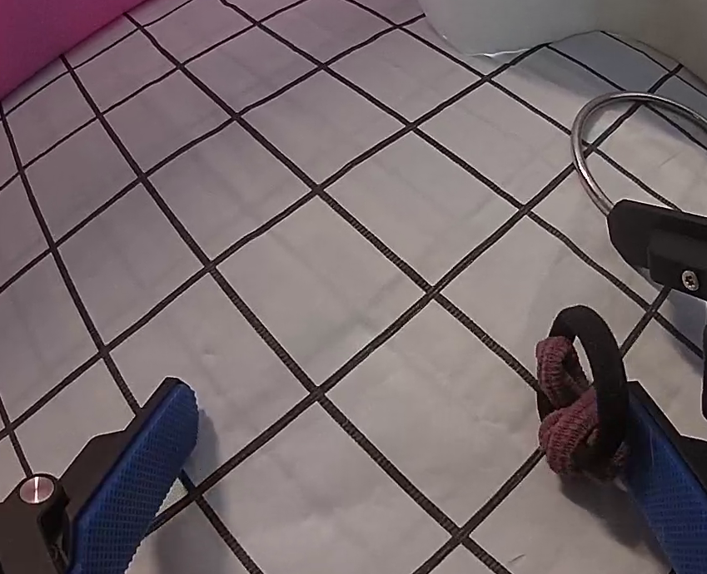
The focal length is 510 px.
Estimate the depth separation of the point at [433, 37] relative to the point at [292, 338].
Answer:
5.7 centimetres
Is the point at [519, 12] further back in the scene than the point at [420, 437]? Yes or no?
Answer:
Yes
The point at [580, 457] is less than 20 centimetres from camera, true? Yes or no?
Answer:
Yes
Give the depth of the point at [646, 447] relative to the camera.
Answer:
8.7 centimetres
Compute the depth of the point at [182, 326] in camera coordinates.
Answer:
13.3 centimetres
The point at [182, 326] is how far from the point at [580, 457]?
Answer:
10.3 centimetres
How far is the point at [433, 37] to the point at [292, 338]?
Answer:
13.5 centimetres
